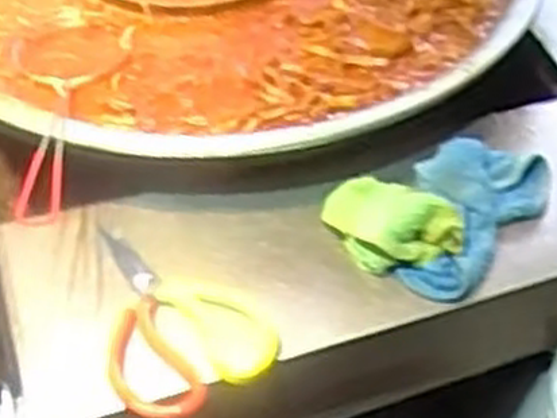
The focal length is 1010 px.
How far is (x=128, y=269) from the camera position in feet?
2.528

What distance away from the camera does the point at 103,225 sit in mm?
808

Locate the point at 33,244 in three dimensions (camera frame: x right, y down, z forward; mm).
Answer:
(-180, 27, 805)

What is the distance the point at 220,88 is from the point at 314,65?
0.082 meters

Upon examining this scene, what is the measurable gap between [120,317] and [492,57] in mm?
382

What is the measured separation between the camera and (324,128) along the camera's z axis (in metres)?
0.805

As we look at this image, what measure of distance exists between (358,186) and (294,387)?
0.167 m

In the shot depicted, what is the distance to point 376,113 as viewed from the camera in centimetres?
82.3

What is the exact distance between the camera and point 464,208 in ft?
2.525

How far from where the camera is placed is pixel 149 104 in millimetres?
864

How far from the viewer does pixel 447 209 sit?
29.40 inches

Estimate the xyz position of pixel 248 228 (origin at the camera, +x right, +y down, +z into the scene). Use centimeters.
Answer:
(-2.1, 1.5, 80.4)

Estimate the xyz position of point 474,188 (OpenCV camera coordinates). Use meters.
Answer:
(0.153, -0.017, 0.781)

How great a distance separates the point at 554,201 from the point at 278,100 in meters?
0.245

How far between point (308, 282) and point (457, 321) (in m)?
0.116

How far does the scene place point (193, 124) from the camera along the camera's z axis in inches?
33.05

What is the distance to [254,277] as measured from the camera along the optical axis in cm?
77.7

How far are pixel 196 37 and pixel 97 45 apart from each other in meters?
0.084
